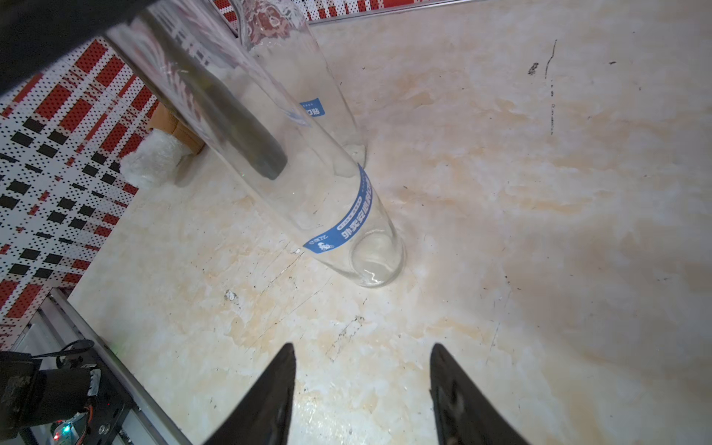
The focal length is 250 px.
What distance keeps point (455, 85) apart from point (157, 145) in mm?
540

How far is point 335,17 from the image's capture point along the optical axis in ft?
1.96

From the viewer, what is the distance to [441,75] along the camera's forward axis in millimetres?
383

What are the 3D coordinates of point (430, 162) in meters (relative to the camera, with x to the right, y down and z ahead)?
(0.096, -0.070, 0.334)

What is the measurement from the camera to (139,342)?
400mm

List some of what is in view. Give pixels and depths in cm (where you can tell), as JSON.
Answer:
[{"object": "bottle", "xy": [308, 184]}, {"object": "blue label", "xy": [352, 218], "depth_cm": 18.0}]

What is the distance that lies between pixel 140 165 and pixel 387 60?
0.48m

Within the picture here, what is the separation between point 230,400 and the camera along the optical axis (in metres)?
0.31

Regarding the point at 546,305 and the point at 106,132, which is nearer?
the point at 546,305

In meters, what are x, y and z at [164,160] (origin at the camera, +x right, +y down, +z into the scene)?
(-0.369, -0.104, 0.473)

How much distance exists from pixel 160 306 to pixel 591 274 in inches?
22.96

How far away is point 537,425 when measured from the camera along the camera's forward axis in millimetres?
206

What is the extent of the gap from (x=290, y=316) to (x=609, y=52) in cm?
49.8

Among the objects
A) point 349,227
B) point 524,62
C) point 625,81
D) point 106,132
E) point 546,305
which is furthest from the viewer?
point 106,132

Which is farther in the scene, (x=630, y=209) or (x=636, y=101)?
(x=636, y=101)

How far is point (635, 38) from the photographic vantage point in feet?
0.97

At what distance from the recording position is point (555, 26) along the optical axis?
342mm

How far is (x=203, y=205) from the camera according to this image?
0.47 meters
